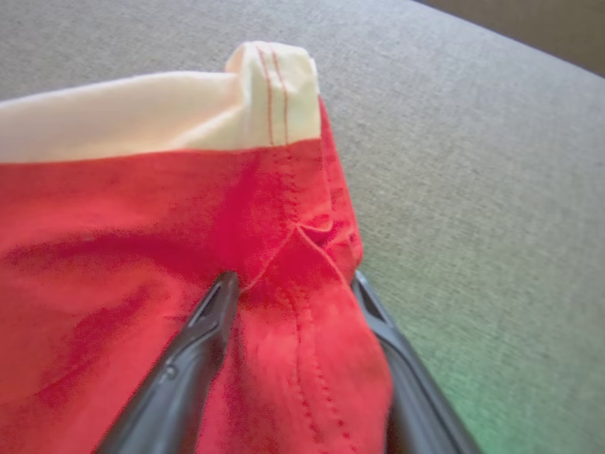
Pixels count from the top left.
The distance from the camera to the spot at pixel (326, 16) is 17cm.
The camera's distance to the spot at pixel (362, 76) comes out to 15cm.
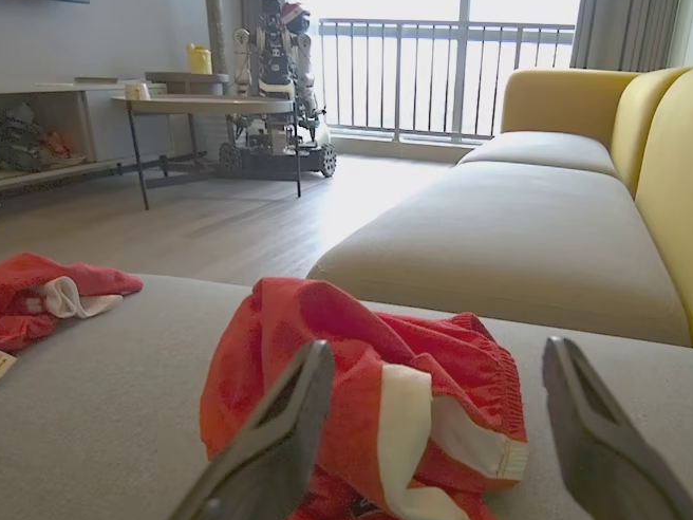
The distance from the camera to the spot at pixel (386, 130) is 440cm.
The camera's distance to the spot at pixel (653, 519) comes out to 6cm.
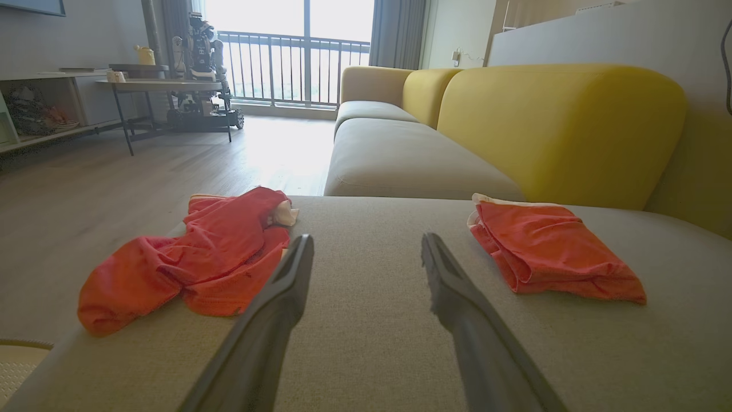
The distance from the camera to the spot at pixel (489, 83) is 116cm.
The camera's distance to the spot at pixel (279, 63) comes out to 372cm.
